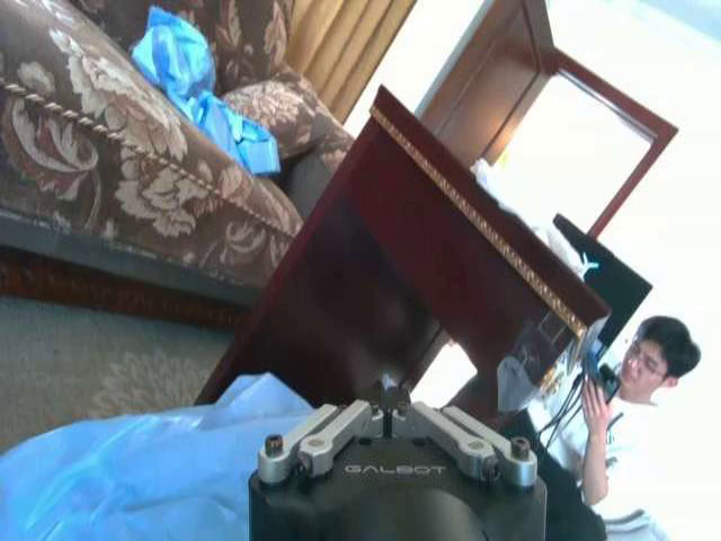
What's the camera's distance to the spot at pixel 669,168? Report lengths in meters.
2.48 m.
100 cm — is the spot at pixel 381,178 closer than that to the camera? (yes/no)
Yes.
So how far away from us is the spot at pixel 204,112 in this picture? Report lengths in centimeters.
106 cm.
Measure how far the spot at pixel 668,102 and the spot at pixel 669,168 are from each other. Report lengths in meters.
0.36 m.
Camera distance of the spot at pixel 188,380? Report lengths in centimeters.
109 cm.
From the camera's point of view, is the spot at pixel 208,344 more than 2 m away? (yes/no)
No.
